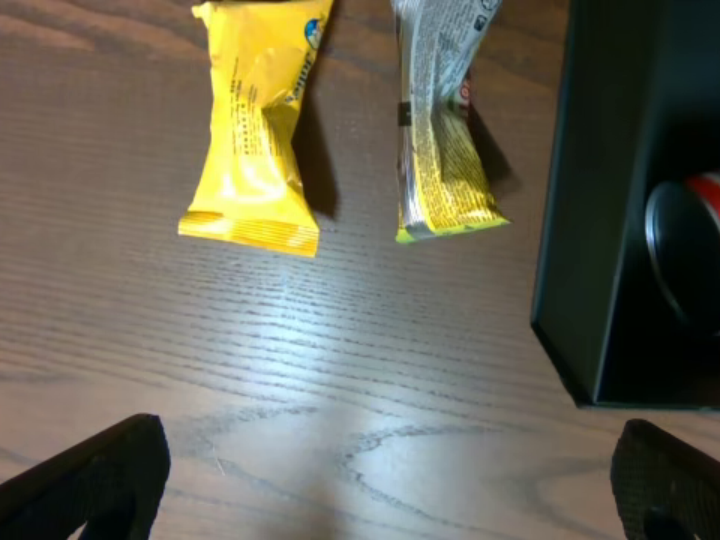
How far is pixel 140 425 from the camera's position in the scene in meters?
0.09

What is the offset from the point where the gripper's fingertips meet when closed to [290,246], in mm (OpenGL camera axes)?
(-36, 45, -133)

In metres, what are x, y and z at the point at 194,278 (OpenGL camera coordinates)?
(-0.089, -0.004, -0.268)

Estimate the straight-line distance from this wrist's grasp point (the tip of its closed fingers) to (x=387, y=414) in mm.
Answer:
192

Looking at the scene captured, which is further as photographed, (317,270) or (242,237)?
(317,270)

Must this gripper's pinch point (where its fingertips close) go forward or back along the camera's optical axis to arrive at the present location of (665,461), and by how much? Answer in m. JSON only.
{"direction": "back", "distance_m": 0.020}

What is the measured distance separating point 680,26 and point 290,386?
26.3 centimetres

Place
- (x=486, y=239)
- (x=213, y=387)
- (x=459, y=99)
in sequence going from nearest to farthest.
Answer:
(x=459, y=99) → (x=486, y=239) → (x=213, y=387)

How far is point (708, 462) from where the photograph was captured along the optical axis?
7.1 cm

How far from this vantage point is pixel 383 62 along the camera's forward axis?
0.743 ft

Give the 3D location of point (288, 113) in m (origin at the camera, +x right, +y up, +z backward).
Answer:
(-0.031, 0.069, -0.217)

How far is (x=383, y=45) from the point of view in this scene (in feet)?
0.74

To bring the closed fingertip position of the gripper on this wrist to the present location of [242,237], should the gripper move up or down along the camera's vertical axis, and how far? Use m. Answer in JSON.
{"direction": "up", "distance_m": 0.049}

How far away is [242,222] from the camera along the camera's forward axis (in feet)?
0.74

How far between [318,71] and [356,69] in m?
0.02

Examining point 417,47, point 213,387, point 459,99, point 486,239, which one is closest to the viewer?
point 417,47

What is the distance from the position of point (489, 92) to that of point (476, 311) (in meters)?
0.11

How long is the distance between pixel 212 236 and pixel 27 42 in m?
0.13

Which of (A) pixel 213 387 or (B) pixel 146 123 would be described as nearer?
(B) pixel 146 123

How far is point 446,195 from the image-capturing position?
0.671ft

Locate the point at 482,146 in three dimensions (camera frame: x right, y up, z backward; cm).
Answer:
(5.9, 6.0, -23.3)

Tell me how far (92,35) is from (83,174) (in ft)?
0.22

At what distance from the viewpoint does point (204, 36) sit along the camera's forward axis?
23.2cm

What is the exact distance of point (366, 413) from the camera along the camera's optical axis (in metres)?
0.28

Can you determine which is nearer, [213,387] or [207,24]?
[207,24]

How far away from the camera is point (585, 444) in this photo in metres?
0.27

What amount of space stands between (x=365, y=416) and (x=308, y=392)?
0.04 m
